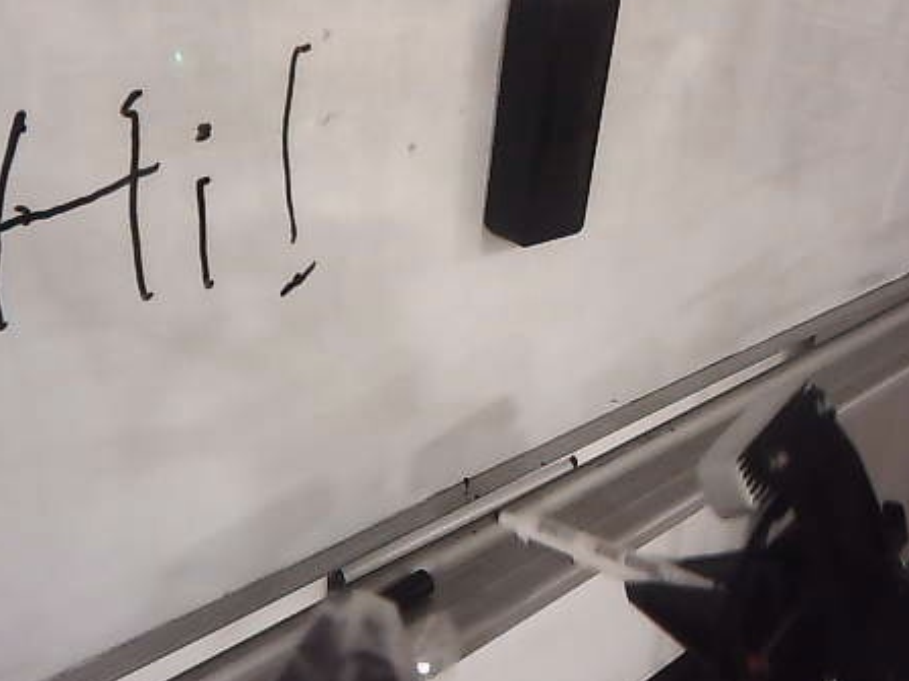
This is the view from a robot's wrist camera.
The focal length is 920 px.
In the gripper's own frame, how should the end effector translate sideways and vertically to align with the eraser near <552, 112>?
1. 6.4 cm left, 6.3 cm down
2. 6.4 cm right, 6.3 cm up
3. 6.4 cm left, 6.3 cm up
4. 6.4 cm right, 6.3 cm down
4
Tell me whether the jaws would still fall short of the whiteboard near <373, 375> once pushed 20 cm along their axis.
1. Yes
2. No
1
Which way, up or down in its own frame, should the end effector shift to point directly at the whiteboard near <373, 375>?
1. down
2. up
1
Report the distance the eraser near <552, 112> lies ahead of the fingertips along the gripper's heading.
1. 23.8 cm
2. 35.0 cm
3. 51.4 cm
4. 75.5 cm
2
